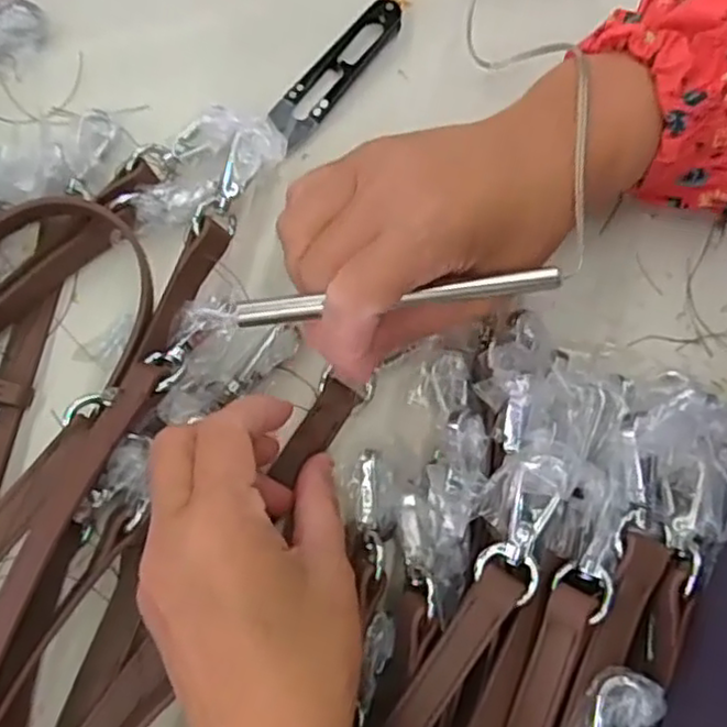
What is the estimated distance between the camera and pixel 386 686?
0.920ft

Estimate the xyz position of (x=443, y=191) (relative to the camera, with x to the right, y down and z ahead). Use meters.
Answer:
(0.028, -0.060, 0.253)

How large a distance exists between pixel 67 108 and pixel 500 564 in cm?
28.7

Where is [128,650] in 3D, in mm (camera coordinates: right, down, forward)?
(-95, 116, 290)

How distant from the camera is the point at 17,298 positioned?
0.31 metres

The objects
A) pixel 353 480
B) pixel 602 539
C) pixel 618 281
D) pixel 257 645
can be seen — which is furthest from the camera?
pixel 618 281

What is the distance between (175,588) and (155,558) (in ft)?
0.04

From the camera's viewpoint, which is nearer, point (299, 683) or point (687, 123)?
point (299, 683)

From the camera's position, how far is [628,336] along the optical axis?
329 millimetres

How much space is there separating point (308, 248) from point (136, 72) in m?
0.15

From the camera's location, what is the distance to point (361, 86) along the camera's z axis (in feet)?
1.16

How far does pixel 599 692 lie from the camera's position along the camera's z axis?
0.25 meters

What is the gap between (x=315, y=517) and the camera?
0.28 metres

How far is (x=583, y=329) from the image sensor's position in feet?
1.07

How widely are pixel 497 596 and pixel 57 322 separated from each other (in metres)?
0.22

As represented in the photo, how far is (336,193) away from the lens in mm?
277

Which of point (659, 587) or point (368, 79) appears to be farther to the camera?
point (368, 79)

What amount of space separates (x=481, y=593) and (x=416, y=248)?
12.9cm

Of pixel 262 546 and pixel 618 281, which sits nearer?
pixel 262 546

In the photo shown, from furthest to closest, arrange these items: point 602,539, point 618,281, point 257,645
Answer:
point 618,281 → point 602,539 → point 257,645

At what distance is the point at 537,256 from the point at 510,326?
0.149 ft

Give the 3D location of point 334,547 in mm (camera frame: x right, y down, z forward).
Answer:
(-11, 68, 269)

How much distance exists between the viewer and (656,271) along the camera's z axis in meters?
0.34
